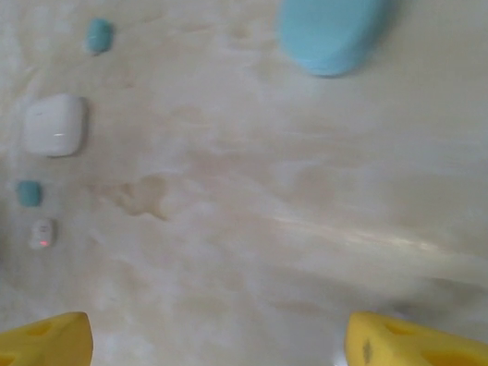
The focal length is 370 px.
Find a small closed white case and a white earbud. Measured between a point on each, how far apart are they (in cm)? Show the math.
Small closed white case: pixel (54, 124), depth: about 25.5 cm
White earbud: pixel (42, 234), depth: about 26.8 cm
Gap across the image: about 8.0 cm
Depth gap = 26.8 - 25.5 = 1.3 cm
Straight-line distance = sqrt(gap across the image^2 + depth gap^2) = sqrt(8.0^2 + 1.3^2) = 8.1 cm
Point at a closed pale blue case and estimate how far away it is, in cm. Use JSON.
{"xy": [336, 14], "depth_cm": 14.0}
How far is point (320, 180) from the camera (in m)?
0.163
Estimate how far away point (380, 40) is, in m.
0.154
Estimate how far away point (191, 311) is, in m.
0.197
